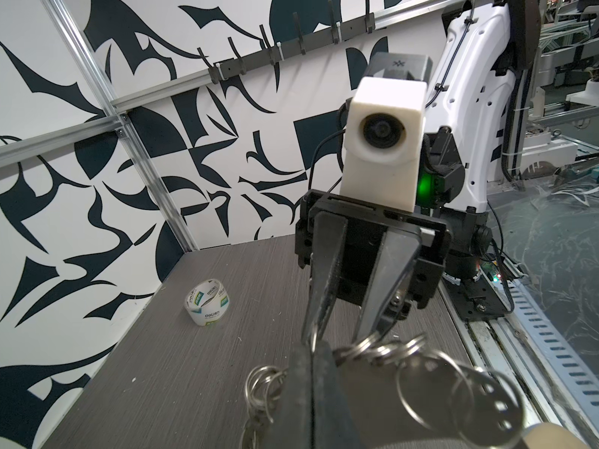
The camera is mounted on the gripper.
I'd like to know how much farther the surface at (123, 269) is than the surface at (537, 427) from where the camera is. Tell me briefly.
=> Around 42.3 cm, I think.
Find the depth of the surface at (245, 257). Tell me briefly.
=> Close to 74.5 cm.
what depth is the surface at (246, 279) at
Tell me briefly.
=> Maybe 66.2 cm.
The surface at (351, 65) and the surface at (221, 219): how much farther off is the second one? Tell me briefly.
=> Around 26.8 cm deeper.
